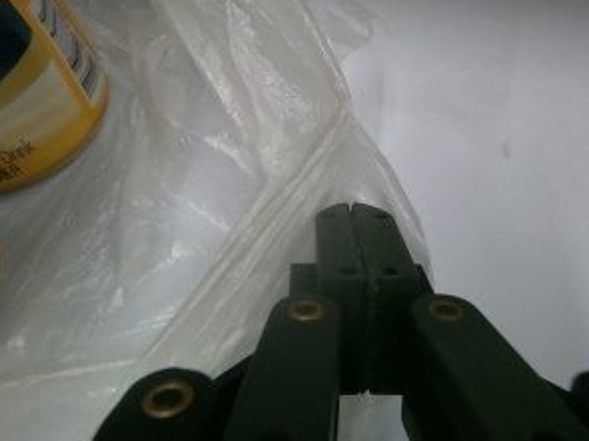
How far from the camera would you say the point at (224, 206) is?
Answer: about 0.104 m
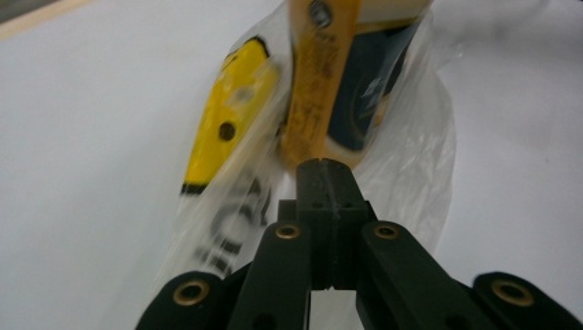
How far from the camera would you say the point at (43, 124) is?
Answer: about 0.220 m
